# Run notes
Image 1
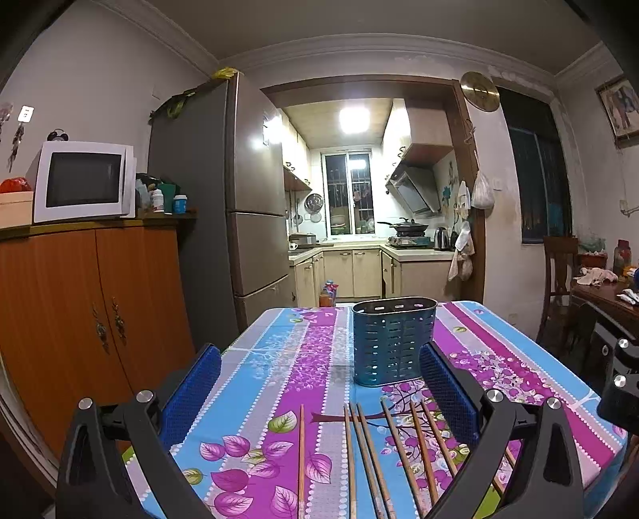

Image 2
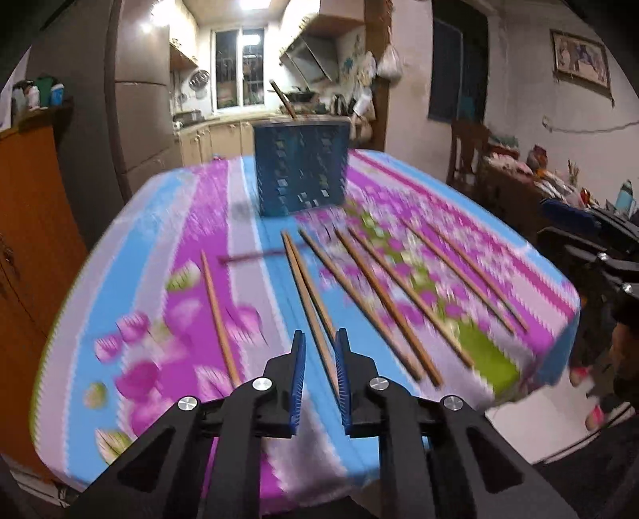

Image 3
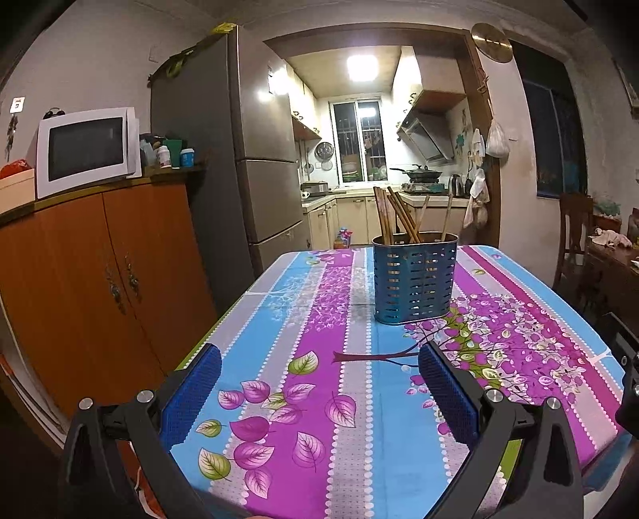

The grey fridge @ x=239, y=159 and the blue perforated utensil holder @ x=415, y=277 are 83 centimeters apart.
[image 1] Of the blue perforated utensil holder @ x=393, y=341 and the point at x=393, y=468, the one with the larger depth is the blue perforated utensil holder @ x=393, y=341.
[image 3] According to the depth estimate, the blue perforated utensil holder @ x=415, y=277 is 38 centimeters from the camera.
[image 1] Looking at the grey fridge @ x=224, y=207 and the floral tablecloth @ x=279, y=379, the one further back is the grey fridge.
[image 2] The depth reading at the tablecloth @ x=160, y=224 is 36 centimeters.
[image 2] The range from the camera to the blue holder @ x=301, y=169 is 33 centimeters.
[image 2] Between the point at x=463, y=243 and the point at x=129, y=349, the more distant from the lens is the point at x=463, y=243.
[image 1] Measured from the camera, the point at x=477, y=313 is 67 centimeters away.
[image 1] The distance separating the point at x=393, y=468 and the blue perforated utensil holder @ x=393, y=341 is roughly 21 centimeters.
